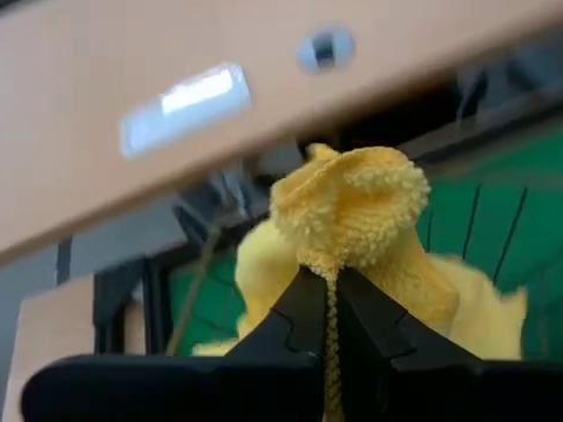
**camera-to-point at x=0, y=35 minus camera-to-point at x=557, y=100?**
About 0.536 m further away.

**depth of the point at x=160, y=177**
I'd say 0.490 m.

**What is the true 3D distance from the point at x=557, y=100 to the point at x=62, y=351?**
I get 0.591 m.

**Along the viewing direction, how far away is the point at x=119, y=24?**
Somewhere near 0.785 m.

